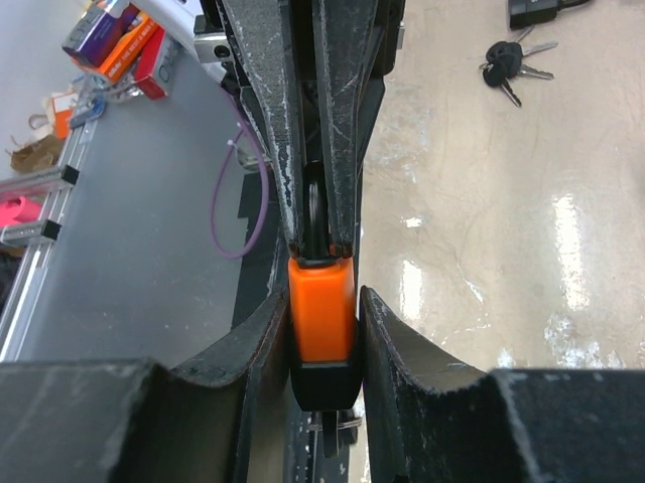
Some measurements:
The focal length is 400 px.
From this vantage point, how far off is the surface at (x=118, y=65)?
660 mm
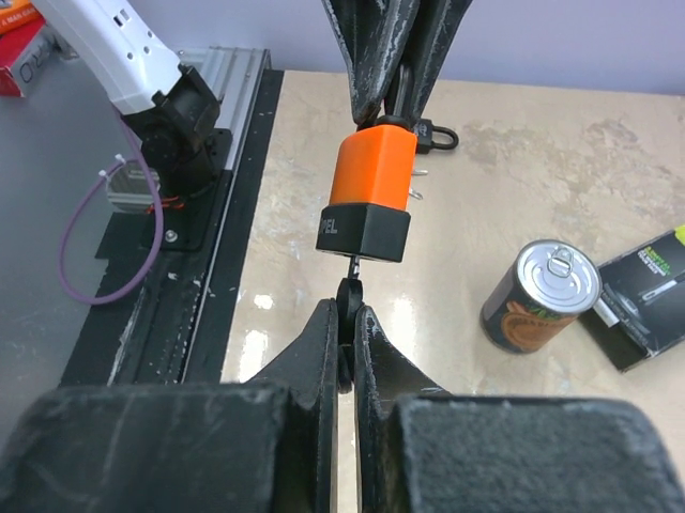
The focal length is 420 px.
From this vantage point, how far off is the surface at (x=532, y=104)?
649 mm
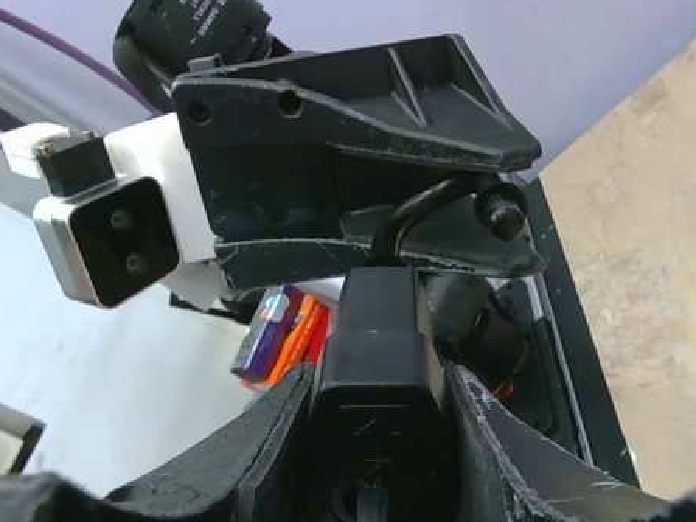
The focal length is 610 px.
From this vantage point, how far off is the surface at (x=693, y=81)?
601 mm
